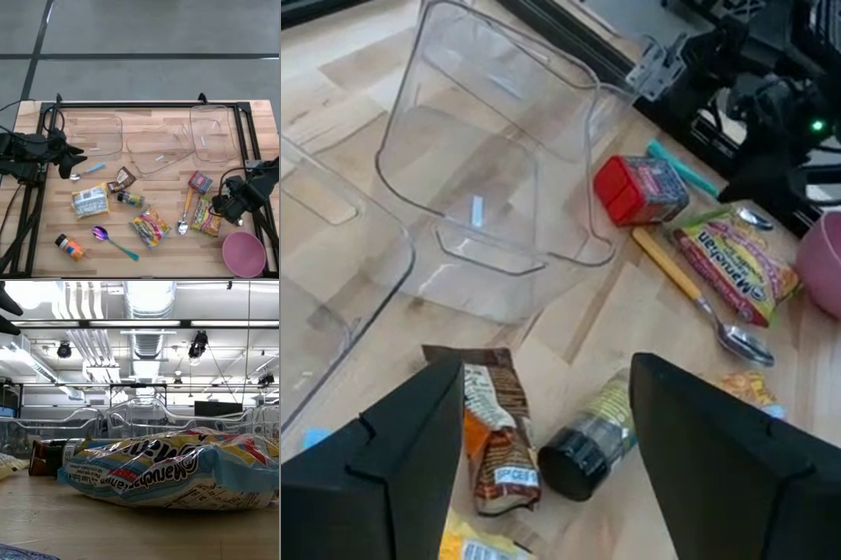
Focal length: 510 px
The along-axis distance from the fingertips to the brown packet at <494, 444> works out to 0.164 m.
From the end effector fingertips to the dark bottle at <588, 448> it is 0.238 m.
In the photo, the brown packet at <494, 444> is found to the left of the gripper.
